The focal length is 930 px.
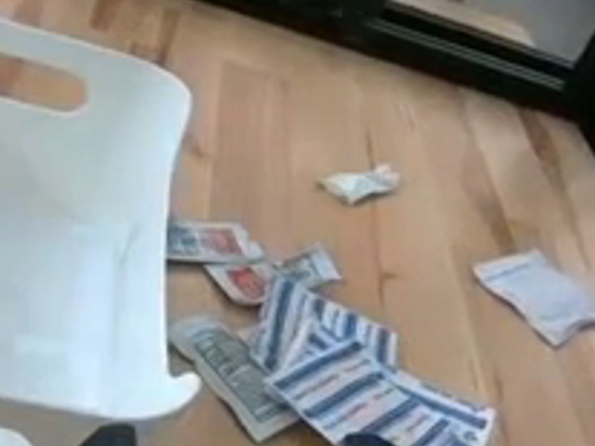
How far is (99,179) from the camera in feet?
1.279

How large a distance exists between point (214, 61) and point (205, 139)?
0.101 metres

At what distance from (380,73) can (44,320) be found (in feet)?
1.283

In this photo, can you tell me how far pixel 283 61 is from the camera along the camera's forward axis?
2.087ft

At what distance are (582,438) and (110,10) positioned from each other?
0.387 meters

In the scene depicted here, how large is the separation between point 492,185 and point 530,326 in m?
0.138

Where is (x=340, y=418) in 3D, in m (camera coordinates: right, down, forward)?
(0.016, 0.075, 0.357)

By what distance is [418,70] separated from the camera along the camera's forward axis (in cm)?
70.9

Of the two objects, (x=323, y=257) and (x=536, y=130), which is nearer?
(x=323, y=257)

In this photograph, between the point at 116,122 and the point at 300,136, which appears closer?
the point at 116,122

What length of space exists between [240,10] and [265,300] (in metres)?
0.332

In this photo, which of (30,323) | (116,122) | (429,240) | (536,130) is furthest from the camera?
(536,130)

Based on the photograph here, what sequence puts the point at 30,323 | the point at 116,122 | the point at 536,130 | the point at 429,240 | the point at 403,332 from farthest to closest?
1. the point at 536,130
2. the point at 429,240
3. the point at 403,332
4. the point at 116,122
5. the point at 30,323

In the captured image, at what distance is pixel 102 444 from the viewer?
9.8 centimetres

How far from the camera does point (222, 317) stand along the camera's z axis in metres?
0.396

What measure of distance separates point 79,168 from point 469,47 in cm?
41.6

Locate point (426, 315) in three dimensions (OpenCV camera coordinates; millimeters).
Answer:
(60, 45, 455)

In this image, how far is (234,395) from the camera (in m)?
0.355

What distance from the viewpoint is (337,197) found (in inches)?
20.34

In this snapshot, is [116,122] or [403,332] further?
[403,332]

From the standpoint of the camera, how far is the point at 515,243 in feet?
1.800

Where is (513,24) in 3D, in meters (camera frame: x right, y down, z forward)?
(0.169, -0.157, 0.796)

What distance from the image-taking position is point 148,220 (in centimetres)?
36.4
